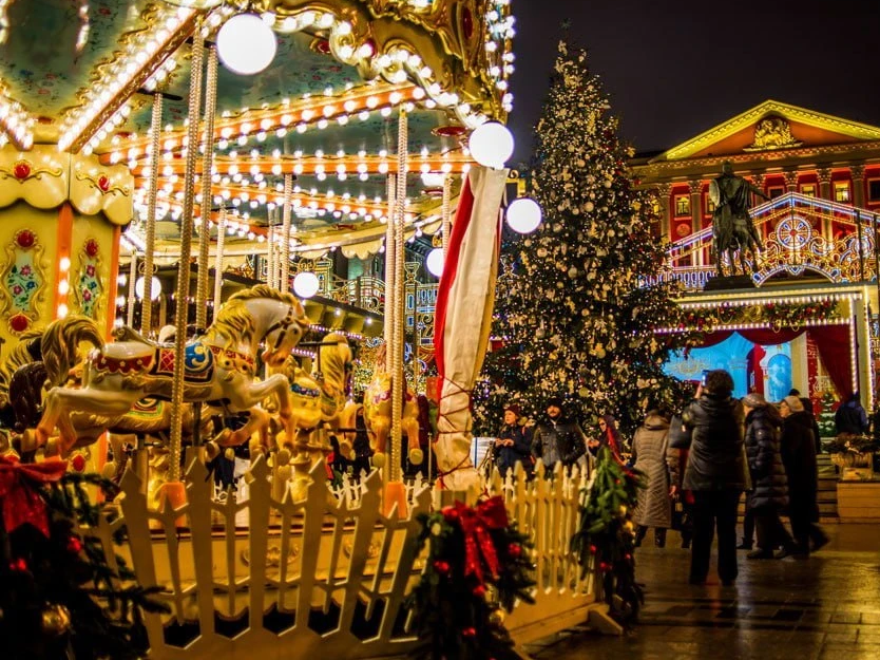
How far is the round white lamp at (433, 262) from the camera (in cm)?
1107.8
